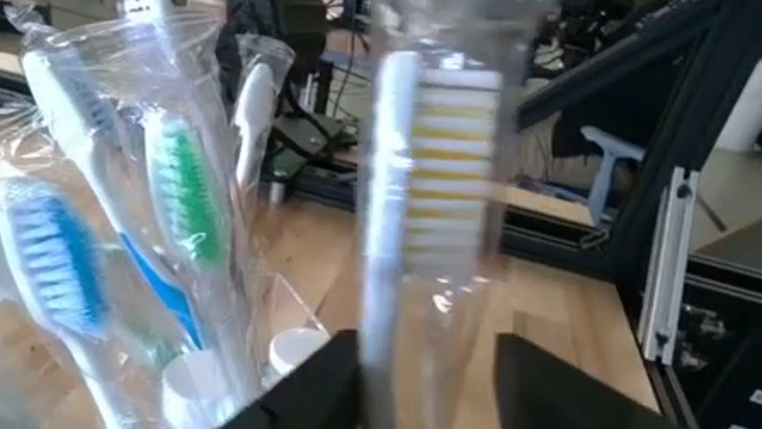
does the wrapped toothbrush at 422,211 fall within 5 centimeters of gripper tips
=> yes
